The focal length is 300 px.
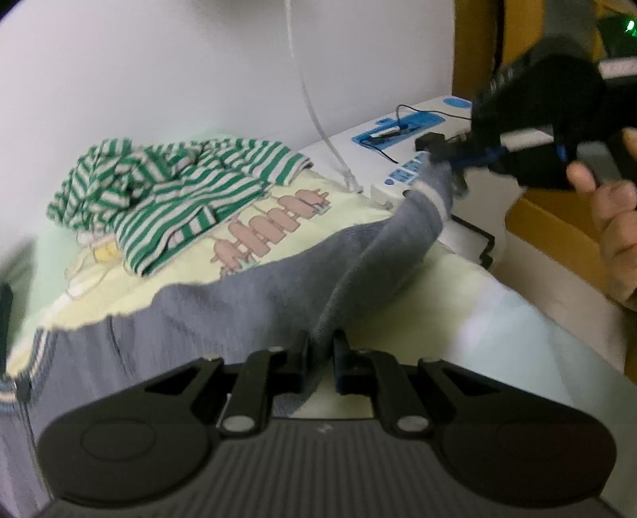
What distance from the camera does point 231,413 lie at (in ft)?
0.21

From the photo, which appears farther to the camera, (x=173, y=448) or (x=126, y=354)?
(x=126, y=354)

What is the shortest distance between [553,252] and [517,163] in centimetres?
126.1

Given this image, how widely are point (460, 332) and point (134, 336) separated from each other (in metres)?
0.24

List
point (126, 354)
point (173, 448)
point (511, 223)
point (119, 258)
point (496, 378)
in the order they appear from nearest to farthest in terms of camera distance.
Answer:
point (173, 448) < point (496, 378) < point (126, 354) < point (119, 258) < point (511, 223)

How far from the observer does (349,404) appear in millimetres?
159

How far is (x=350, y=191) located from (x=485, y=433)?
269 millimetres

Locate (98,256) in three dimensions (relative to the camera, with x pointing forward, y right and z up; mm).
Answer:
(282, -280, 11)

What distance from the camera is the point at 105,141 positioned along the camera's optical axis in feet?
0.96

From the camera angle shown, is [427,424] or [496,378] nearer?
[427,424]

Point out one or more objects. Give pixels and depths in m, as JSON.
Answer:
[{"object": "pale yellow cloth", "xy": [311, 223], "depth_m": 0.267}, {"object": "white hose", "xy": [319, 128], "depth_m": 0.622}, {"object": "grey knit garment", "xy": [199, 319], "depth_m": 0.195}, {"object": "crumpled green-and-white striped garment", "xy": [167, 187], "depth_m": 0.303}]

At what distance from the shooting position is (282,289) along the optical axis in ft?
0.70

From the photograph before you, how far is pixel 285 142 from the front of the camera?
60.7cm

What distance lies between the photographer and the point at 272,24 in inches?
17.11

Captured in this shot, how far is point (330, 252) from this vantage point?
0.23 metres

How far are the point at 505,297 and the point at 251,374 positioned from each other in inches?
7.46

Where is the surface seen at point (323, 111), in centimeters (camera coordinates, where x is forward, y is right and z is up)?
(62.9, -1.1, 35.9)

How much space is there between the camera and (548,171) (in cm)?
16.7
